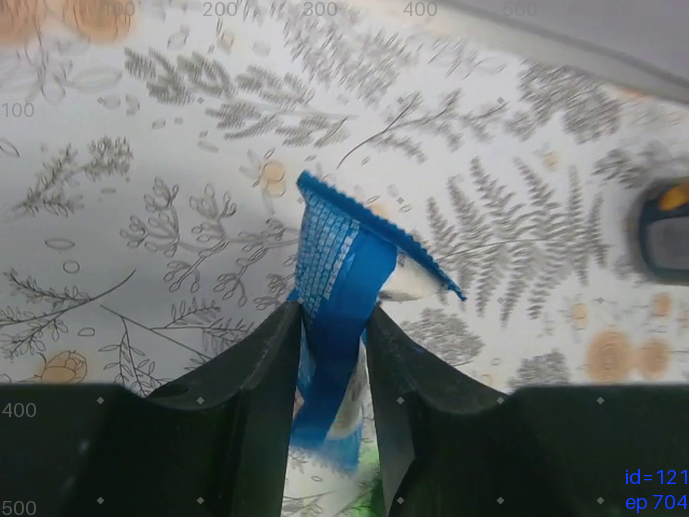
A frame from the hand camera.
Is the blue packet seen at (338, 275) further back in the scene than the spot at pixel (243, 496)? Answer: Yes.
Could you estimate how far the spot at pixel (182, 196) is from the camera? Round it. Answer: It's about 20 cm away.
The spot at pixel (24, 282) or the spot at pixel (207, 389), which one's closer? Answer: The spot at pixel (207, 389) is closer to the camera.
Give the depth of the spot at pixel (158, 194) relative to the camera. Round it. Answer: Somewhere near 20 cm.
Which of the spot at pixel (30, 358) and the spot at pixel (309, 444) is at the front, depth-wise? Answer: It looks like the spot at pixel (309, 444) is nearer.
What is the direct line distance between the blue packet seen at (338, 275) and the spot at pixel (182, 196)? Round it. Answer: About 11 cm, straight-line.
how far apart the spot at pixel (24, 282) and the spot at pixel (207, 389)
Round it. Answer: The distance is about 16 cm.
